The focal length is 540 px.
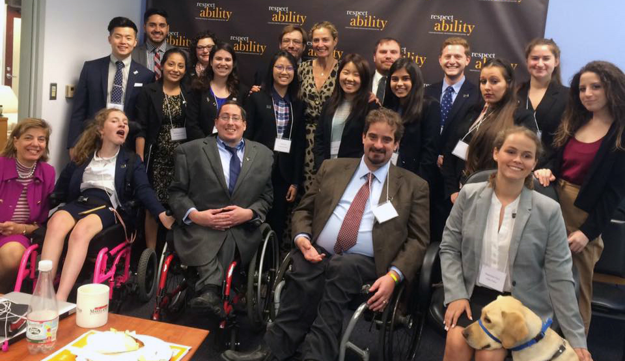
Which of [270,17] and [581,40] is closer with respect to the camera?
[581,40]

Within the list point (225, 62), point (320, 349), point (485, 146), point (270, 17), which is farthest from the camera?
point (270, 17)

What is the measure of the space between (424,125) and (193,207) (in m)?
1.44

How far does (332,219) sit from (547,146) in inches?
50.7

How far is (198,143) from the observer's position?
301 cm

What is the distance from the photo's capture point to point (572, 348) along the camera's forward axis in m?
2.08

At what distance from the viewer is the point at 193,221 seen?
287 centimetres

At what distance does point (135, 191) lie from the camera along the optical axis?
317 cm

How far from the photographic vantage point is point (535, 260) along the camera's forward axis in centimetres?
222

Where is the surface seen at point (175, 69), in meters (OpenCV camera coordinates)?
(-0.95, -0.77, 3.74)

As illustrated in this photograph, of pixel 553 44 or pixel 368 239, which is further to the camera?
pixel 553 44

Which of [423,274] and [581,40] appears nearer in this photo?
[423,274]

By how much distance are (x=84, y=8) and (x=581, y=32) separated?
372 centimetres

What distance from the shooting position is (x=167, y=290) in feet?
10.9

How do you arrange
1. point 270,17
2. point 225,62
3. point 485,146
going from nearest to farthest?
point 485,146
point 225,62
point 270,17

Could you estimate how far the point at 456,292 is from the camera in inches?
89.9

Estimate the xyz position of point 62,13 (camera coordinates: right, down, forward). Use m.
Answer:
(-1.84, -1.23, 3.94)

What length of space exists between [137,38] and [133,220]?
2346 millimetres

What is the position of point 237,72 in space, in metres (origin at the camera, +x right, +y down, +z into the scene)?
(-0.53, -0.76, 3.78)

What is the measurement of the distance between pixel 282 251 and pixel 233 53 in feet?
4.85

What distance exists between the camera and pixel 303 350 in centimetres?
251

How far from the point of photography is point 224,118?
3014 mm

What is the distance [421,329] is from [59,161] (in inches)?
119
